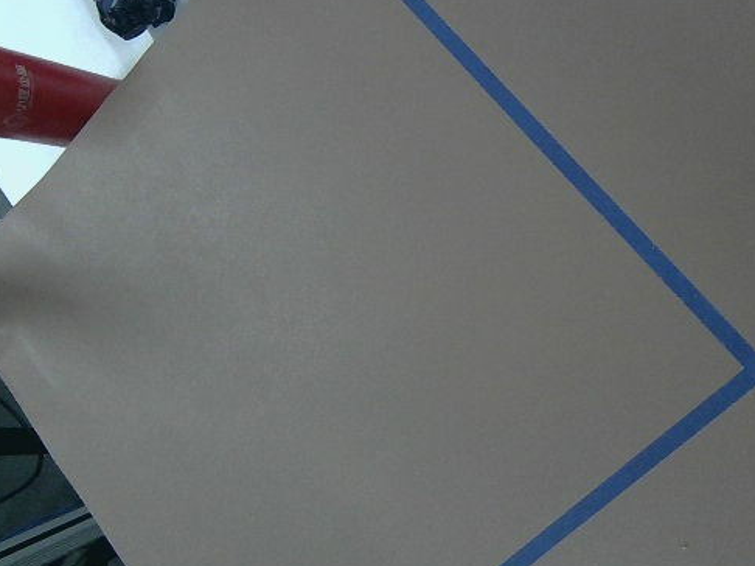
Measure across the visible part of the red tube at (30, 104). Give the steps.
True size ~ 5.9 cm
Endpoints: (21, 139), (42, 59)
Size in pixels = sqrt((42 - 21)**2 + (139 - 59)**2) = 83 px
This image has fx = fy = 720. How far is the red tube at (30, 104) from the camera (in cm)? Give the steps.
Depth = focal length * true size / size in pixels = 720 * 5.9 / 83 = 51.2 cm
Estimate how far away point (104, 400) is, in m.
0.493
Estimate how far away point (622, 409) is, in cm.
39.0
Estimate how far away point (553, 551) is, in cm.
40.0
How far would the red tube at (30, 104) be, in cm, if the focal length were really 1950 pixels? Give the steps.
Depth = focal length * true size / size in pixels = 1950 * 5.9 / 83 = 138.6 cm
